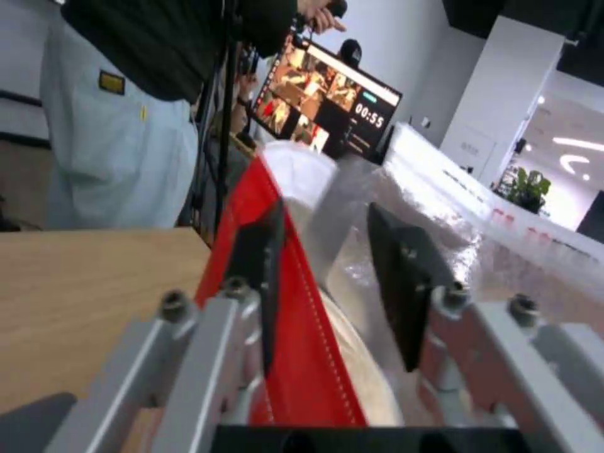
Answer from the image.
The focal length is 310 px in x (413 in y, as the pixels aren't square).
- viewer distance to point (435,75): 206.4 inches
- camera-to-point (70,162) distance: 28.2 inches
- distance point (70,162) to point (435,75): 222.9 inches
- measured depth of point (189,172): 33.7 inches
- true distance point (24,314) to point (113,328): 3.5 inches
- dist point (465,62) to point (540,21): 39.2 inches
